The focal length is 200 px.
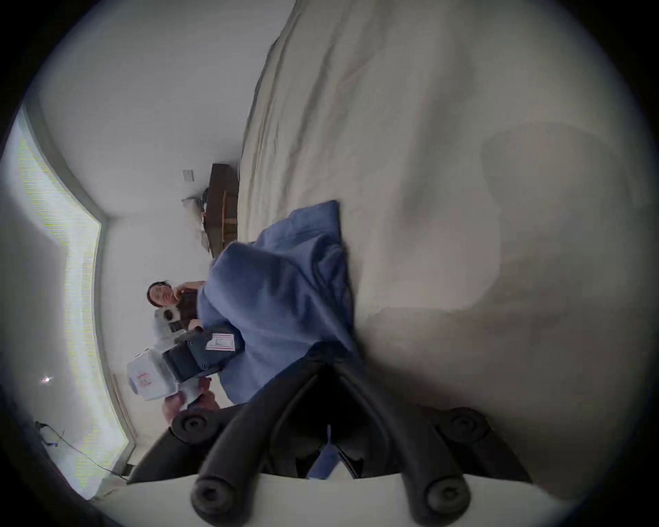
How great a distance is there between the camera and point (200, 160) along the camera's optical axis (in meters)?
1.279

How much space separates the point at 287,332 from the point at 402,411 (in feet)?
0.282

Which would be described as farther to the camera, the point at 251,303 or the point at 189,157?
the point at 189,157

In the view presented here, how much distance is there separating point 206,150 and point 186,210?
101.3 centimetres

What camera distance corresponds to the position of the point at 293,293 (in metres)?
0.124

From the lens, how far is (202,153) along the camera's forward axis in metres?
1.209

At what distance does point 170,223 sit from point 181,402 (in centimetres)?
253.7

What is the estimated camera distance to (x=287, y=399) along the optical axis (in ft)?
0.200

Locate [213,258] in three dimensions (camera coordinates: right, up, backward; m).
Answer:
(-1.391, 0.062, -2.080)

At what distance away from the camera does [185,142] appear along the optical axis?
3.391 feet

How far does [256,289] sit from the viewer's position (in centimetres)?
12.3

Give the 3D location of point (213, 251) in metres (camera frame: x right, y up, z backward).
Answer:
(-1.219, 0.131, -1.829)

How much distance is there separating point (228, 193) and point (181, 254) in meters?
1.161

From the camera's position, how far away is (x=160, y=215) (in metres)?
1.774

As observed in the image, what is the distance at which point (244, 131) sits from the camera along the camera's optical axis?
1133 millimetres

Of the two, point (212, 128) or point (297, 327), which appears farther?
point (212, 128)

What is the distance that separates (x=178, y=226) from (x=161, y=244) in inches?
12.31

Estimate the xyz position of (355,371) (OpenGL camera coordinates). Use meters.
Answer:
(0.011, -0.046, -0.075)

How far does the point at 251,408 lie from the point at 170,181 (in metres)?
2.168

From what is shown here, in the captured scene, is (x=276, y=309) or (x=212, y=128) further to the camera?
(x=212, y=128)

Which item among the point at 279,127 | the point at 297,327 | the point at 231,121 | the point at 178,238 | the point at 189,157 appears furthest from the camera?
the point at 178,238

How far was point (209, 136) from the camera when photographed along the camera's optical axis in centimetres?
108.1

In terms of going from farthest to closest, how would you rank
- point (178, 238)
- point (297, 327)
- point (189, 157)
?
point (178, 238)
point (189, 157)
point (297, 327)
